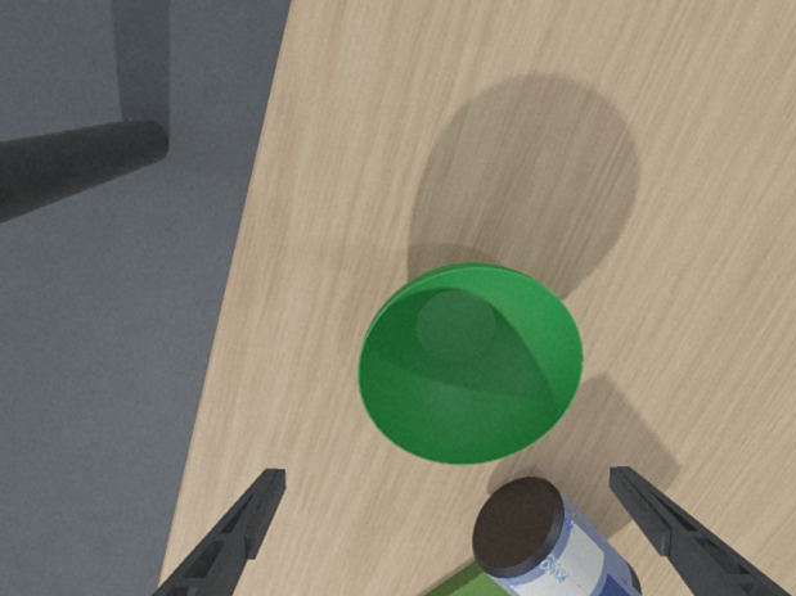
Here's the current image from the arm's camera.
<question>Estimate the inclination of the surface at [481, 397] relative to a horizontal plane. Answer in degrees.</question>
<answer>53 degrees</answer>
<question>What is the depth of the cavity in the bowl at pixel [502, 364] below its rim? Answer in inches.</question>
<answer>2.3 inches</answer>
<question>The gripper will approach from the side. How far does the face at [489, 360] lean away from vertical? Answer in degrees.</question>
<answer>45 degrees</answer>
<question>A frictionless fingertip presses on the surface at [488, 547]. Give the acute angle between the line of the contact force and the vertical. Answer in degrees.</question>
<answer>90 degrees</answer>
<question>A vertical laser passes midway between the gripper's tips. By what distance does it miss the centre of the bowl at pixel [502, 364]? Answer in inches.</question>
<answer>2.4 inches</answer>
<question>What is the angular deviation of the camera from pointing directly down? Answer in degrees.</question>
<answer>23 degrees</answer>
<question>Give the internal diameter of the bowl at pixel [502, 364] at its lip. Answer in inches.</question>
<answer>4.7 inches</answer>
